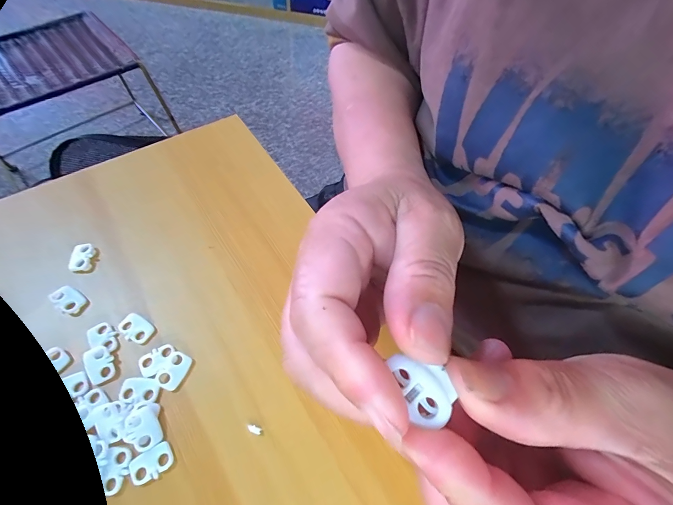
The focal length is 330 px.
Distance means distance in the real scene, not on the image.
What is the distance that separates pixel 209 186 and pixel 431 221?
185mm

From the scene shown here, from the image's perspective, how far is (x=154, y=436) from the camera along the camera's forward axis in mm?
159

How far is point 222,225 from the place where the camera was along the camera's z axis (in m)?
0.235

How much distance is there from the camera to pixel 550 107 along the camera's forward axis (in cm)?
14.3

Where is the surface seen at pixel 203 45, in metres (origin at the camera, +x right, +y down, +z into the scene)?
(-0.534, -0.830, 1.333)

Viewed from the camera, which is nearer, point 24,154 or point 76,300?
point 76,300

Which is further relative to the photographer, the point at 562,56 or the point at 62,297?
the point at 62,297

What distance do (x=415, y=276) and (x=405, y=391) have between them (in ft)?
0.111

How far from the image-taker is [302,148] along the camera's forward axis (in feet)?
3.370

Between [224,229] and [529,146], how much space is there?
18.8 centimetres

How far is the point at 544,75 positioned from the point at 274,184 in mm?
178

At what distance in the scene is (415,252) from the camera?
4.42 inches

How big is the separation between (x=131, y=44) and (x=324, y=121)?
0.931 m

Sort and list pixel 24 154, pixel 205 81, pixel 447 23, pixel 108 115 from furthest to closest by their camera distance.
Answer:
pixel 205 81 > pixel 108 115 > pixel 24 154 > pixel 447 23

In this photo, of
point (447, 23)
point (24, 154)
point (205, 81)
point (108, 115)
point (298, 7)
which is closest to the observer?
point (447, 23)

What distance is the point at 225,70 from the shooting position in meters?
1.224

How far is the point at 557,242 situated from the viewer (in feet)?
0.552

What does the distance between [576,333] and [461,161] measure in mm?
109

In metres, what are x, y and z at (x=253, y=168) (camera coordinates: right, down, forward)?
(-0.064, -0.066, 0.258)

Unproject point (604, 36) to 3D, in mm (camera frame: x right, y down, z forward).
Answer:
(107, -86, 133)

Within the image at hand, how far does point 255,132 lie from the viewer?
106.2 cm

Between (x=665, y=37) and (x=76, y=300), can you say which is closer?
(x=665, y=37)

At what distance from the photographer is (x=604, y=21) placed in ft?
0.434
